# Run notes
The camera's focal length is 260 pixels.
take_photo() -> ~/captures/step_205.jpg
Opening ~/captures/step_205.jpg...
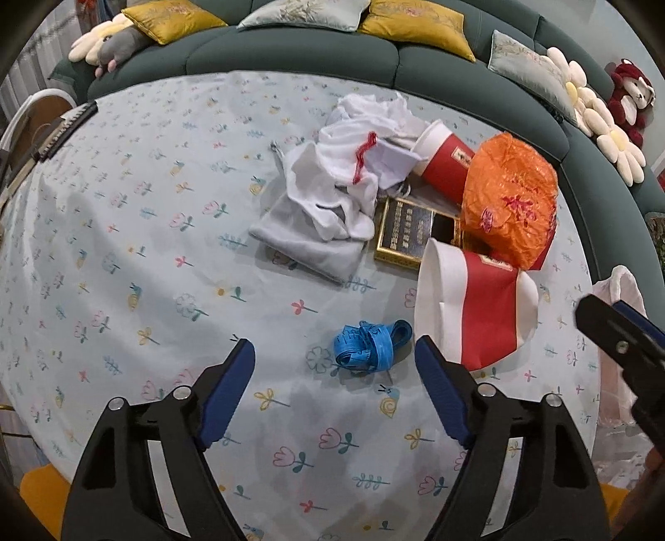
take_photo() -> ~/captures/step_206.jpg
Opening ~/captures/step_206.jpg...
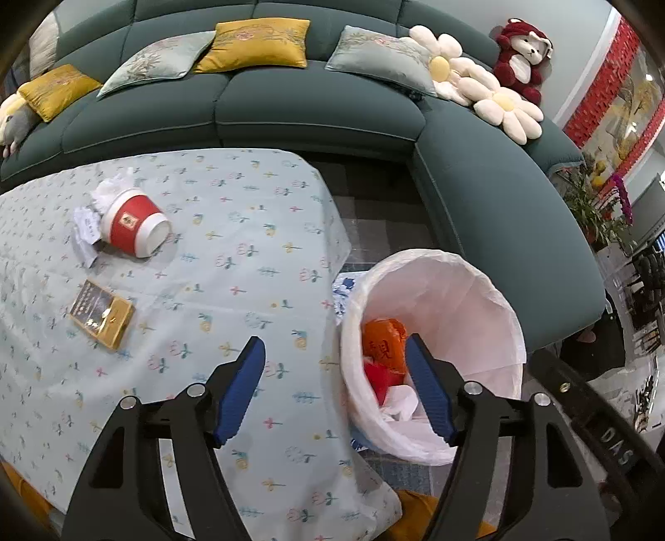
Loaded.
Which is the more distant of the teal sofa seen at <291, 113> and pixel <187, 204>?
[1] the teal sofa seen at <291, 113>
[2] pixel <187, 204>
[1] the teal sofa seen at <291, 113>

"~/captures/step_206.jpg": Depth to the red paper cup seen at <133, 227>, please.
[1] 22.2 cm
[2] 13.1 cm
[1] 22.2 cm

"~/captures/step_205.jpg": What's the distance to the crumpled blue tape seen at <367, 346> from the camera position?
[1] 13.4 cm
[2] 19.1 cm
[1] 13.4 cm

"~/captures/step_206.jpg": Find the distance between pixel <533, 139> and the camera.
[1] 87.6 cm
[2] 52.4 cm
[1] 87.6 cm

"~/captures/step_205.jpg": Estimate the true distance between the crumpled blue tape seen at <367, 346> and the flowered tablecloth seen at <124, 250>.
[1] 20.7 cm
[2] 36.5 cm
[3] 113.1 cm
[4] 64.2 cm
[1] 20.7 cm

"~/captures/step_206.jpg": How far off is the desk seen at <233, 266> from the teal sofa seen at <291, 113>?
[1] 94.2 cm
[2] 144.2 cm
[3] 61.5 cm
[3] 61.5 cm

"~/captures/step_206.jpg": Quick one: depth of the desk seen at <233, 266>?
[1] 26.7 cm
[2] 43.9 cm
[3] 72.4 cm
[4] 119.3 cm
[1] 26.7 cm

